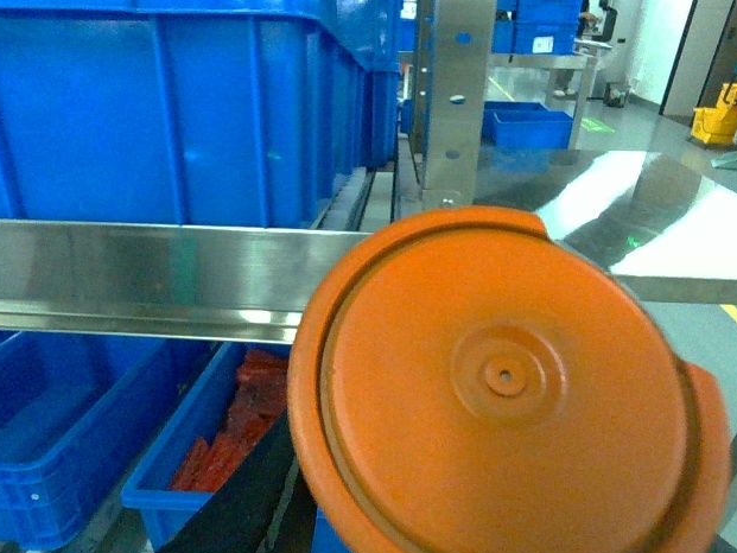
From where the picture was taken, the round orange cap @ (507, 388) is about 0.064 meters away.
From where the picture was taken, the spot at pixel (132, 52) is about 0.319 meters away.
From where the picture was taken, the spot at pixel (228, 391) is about 0.956 meters away.
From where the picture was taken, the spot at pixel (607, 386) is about 0.064 meters away.
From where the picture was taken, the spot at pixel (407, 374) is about 0.065 meters away.
